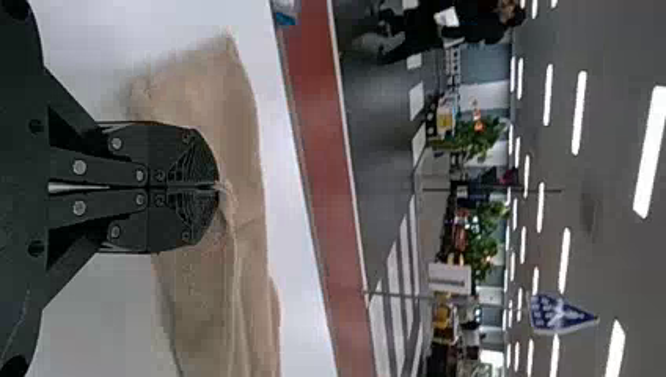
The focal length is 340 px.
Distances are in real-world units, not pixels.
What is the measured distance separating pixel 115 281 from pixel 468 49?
50.658 ft

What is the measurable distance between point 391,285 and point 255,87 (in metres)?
4.805

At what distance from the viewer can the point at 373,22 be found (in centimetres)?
409.6

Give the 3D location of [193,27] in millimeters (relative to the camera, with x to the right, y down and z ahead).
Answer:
(-155, -178, 377)

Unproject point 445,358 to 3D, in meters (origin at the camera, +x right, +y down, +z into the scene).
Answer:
(2.533, 3.888, 7.636)

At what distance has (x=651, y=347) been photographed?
329.6cm

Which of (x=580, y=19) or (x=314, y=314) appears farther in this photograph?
(x=580, y=19)

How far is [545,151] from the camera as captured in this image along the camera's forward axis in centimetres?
765.9

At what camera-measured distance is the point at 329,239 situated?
2.751 meters

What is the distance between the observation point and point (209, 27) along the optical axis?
393 mm

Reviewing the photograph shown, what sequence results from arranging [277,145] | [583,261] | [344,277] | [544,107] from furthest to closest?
[544,107] → [583,261] → [344,277] → [277,145]

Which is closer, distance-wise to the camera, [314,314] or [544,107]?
[314,314]

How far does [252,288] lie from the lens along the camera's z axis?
399 mm

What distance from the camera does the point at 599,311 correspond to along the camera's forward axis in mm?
4516

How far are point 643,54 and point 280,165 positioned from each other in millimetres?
4546

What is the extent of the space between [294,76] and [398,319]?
4.206 metres

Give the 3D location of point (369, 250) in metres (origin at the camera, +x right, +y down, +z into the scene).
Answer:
(0.417, 0.721, 3.869)

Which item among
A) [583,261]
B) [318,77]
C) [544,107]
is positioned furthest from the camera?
[544,107]

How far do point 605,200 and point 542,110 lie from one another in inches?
168.51

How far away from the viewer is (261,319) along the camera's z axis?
1.355 feet

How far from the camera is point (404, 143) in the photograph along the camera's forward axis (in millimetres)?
5948

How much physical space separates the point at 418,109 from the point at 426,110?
1218mm
